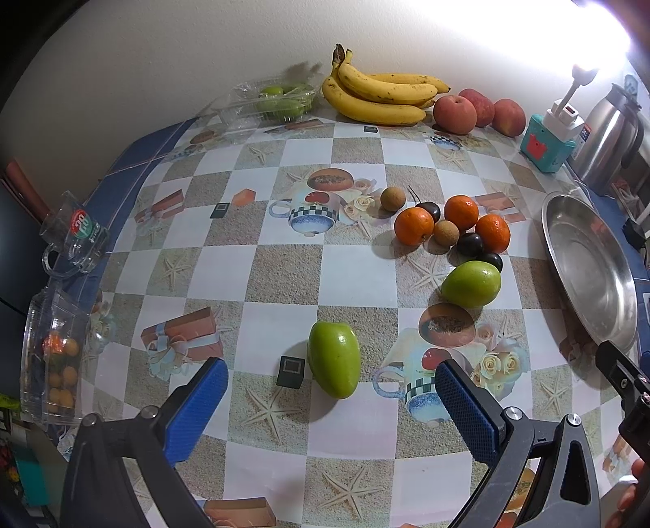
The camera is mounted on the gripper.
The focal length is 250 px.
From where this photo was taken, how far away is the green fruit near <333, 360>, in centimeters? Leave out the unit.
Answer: 15.9
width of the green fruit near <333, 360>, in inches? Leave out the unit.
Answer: 1.4
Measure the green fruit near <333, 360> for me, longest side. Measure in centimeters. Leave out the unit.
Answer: 5.2
